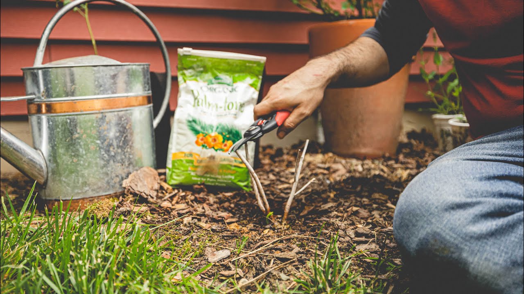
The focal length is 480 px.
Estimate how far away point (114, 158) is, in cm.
101.9
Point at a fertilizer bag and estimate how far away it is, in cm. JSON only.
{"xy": [213, 117], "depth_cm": 110.4}
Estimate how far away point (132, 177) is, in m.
1.030
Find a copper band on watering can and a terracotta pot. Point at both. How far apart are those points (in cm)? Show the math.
Copper band on watering can: at (87, 105), depth ≈ 98.2 cm
Terracotta pot: at (361, 105), depth ≈ 140.8 cm
Difference across the image ≈ 64.5 cm
Depth difference = 140.8 − 98.2 = 42.6 cm
Straight-line distance = √(difference across the image² + depth difference²) = √(64.5² + 42.6²) = 77.3 cm
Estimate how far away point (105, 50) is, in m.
1.347
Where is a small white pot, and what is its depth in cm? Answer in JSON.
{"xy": [443, 130], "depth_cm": 145.4}
